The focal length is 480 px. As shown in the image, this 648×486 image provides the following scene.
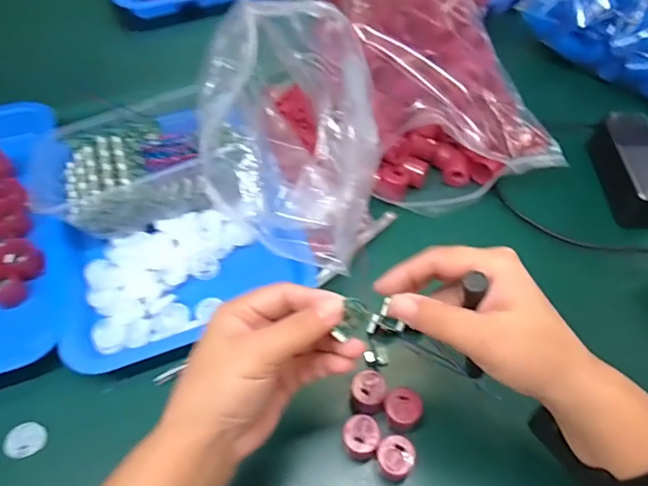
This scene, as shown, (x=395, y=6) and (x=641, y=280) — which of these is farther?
(x=395, y=6)

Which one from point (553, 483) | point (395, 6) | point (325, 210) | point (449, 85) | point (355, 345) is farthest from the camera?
point (395, 6)

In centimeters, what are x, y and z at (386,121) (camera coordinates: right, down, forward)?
(7.0, -13.4, 52.7)

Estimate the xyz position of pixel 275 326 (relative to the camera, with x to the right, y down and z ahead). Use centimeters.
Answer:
(-2.7, 4.8, 28.0)

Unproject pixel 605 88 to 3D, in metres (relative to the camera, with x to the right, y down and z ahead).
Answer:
(0.397, -0.218, 0.647)

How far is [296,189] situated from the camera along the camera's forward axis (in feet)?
1.549

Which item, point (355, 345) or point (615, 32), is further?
point (615, 32)

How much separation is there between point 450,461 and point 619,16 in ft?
1.920

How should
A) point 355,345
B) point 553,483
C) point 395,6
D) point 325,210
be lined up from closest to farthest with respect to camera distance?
point 355,345, point 553,483, point 325,210, point 395,6

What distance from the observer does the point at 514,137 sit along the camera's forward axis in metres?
0.503

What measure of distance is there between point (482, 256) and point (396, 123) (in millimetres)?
284

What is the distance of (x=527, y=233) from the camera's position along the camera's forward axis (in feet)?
1.668

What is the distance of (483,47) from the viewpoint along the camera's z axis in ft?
1.807

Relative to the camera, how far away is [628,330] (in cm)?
46.9

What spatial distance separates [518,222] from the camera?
50.9 centimetres

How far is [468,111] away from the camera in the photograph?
0.519m

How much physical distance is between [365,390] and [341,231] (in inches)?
5.51

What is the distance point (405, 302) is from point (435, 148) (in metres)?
0.313

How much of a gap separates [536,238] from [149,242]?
0.403 m

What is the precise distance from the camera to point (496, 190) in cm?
53.4

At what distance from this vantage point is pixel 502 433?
1.242ft

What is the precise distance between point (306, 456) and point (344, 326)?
0.563 ft

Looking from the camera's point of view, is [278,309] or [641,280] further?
[641,280]
